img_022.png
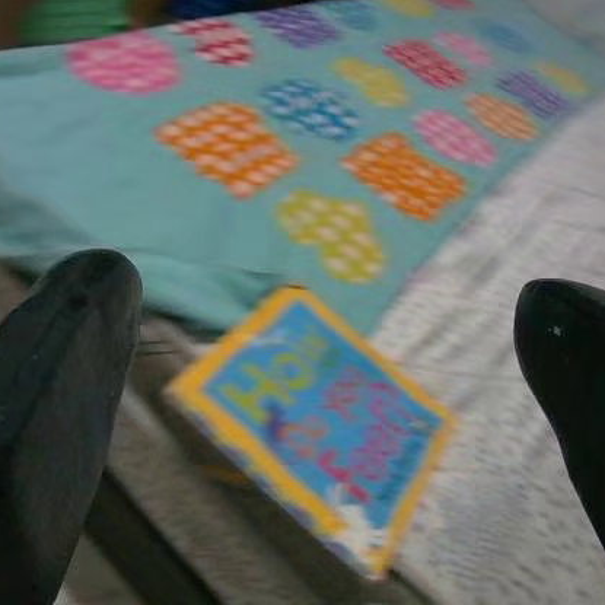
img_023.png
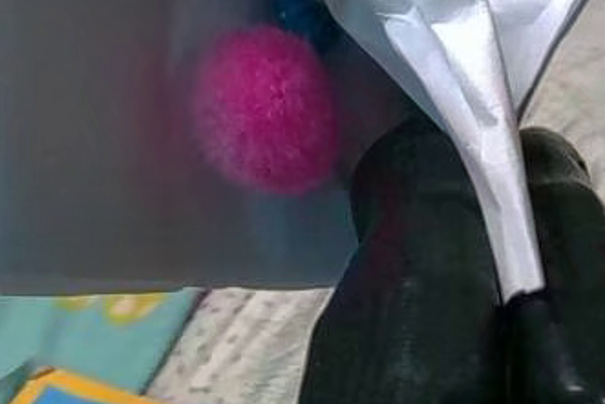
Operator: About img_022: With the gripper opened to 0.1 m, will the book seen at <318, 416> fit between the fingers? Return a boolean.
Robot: false
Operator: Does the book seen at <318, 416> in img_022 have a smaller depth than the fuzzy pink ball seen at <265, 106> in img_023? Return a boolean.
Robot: false
